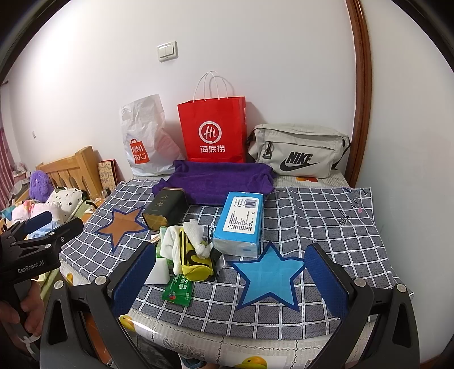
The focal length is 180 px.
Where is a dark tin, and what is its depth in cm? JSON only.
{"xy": [166, 209], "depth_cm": 40.7}
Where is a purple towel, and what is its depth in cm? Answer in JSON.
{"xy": [218, 182], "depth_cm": 60.5}
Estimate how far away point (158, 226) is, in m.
0.416
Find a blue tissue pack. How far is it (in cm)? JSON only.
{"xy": [241, 224], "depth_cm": 35.8}
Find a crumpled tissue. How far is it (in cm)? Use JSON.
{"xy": [196, 231], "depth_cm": 34.0}
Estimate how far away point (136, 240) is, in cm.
40.3
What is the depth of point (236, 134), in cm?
58.8
